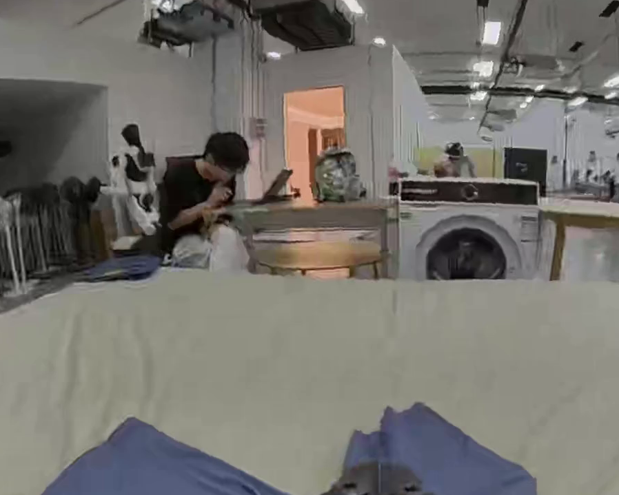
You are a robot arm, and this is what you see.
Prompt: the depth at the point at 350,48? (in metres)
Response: 6.354 metres

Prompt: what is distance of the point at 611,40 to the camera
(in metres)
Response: 5.911 metres

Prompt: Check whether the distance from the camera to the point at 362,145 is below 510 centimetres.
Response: No

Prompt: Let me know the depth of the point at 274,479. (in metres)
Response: 0.394 metres

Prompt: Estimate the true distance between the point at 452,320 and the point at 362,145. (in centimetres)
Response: 619.9 centimetres

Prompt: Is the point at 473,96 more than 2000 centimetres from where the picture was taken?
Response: No

